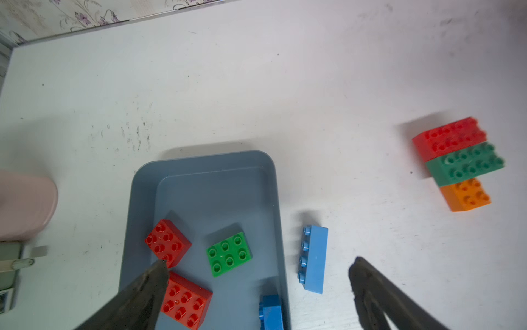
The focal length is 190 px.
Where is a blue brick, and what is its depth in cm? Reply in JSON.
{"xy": [271, 313], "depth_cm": 19.3}
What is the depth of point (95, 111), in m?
0.327
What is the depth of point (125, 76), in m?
0.345
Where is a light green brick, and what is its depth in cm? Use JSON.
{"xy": [228, 253], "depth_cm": 22.3}
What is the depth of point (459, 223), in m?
0.229
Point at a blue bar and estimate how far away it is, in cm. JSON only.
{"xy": [312, 258], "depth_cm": 20.6}
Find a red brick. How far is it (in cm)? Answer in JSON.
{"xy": [167, 242], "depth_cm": 23.4}
